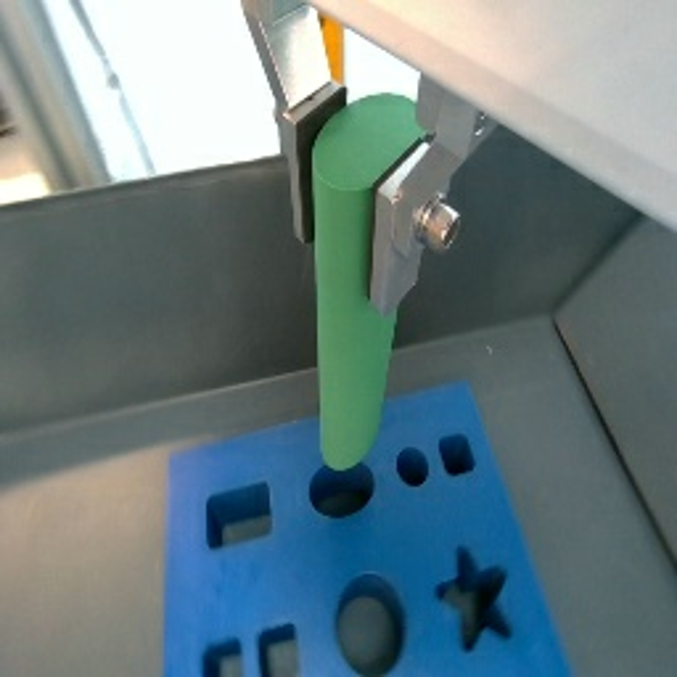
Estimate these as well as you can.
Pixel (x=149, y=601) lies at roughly 30 centimetres from the camera.
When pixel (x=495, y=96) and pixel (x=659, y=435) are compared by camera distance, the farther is pixel (x=659, y=435).
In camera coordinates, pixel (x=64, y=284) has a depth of 31 centimetres.
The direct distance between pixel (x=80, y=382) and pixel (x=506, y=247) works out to 38 centimetres.
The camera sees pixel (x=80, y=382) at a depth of 35 centimetres.
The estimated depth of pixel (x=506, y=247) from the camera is 36 centimetres.
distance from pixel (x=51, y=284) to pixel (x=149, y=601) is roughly 19 centimetres
